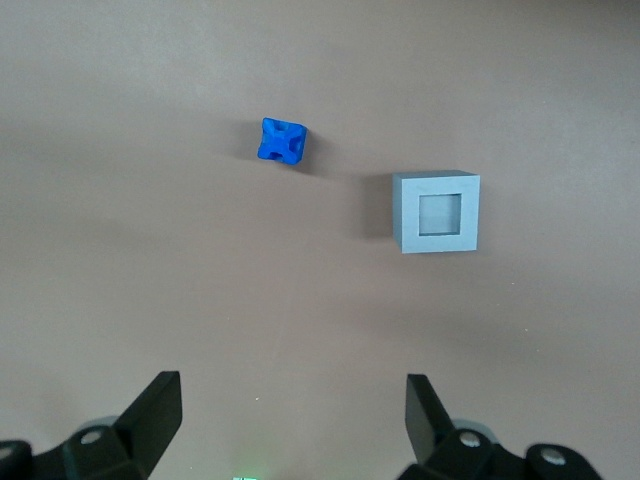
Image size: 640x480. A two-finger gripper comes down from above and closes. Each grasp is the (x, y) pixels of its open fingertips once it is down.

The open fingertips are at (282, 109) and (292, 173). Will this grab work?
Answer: Yes

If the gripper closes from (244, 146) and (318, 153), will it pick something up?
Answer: Yes

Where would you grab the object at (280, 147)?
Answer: [[255, 136], [310, 146]]

